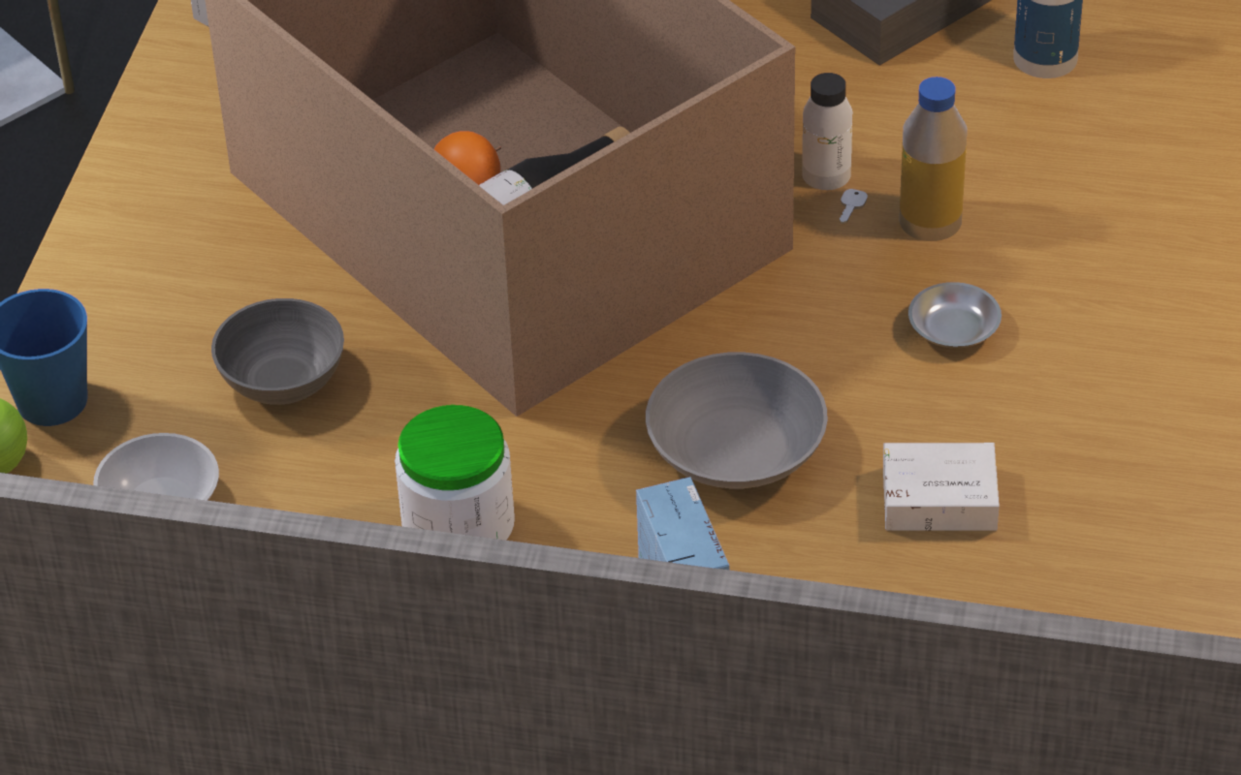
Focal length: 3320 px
Does the bottle at pixel [933, 164] surpass 8.6 cm in width? -> No.
How wide do my fingers need to spread to hold the bowl at pixel [954, 315] in centimeters? Reply in plain English. -> Looks like 8 cm.
How about the box at pixel [940, 486], does it exceed 10 cm across? -> No.
